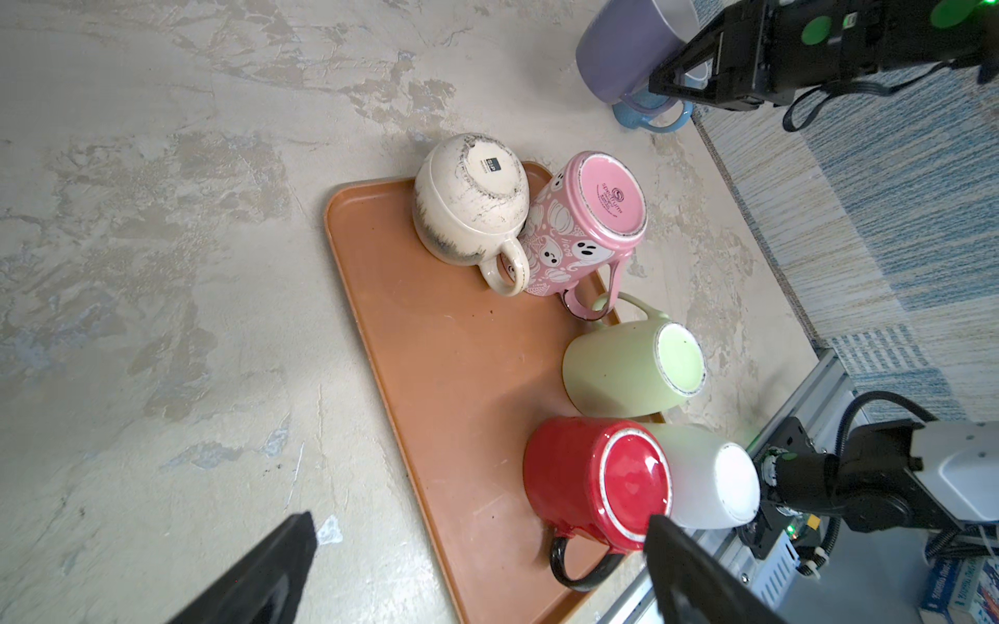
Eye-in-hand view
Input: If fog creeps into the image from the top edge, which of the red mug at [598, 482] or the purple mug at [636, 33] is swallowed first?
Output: the purple mug
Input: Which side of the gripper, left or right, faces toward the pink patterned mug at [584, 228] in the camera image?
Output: right
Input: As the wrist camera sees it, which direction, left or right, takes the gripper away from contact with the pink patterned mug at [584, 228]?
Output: left
